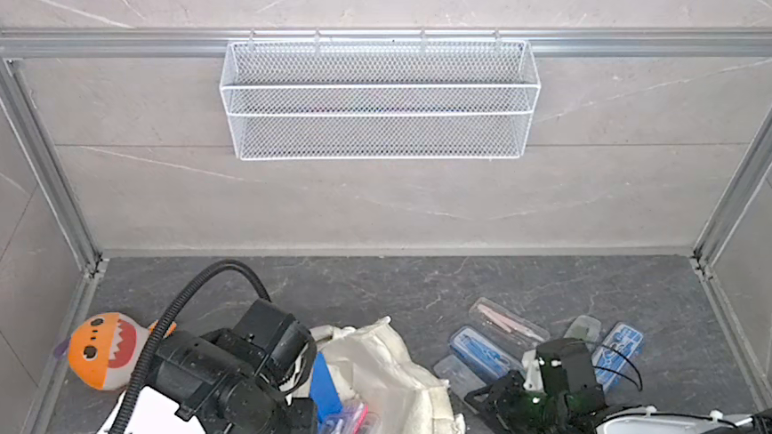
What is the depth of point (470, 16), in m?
0.920
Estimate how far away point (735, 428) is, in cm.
55.3
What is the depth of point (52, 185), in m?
1.107
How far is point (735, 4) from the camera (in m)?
0.911
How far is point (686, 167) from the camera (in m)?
1.128
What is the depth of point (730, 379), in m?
1.065
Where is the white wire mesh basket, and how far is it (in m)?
(373, 107), 1.024 m
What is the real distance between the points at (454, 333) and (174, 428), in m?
0.696
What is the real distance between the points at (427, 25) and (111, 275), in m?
0.711
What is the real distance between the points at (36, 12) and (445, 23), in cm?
57.9
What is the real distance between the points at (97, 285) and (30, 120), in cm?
32.2
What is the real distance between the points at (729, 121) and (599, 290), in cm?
34.3
